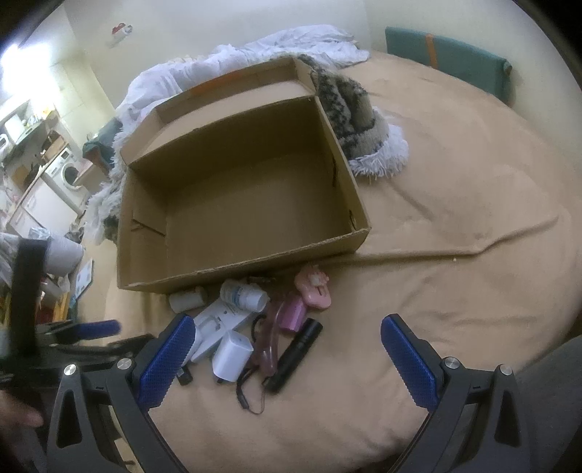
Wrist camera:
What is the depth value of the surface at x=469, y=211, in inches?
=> 9.5 in
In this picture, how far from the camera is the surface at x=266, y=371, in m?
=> 0.199 m
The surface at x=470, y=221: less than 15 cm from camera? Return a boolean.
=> False
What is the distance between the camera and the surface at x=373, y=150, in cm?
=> 30.6 cm
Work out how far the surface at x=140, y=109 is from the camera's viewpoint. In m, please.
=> 0.453 m
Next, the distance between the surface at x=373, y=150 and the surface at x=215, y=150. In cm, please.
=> 23.6 cm
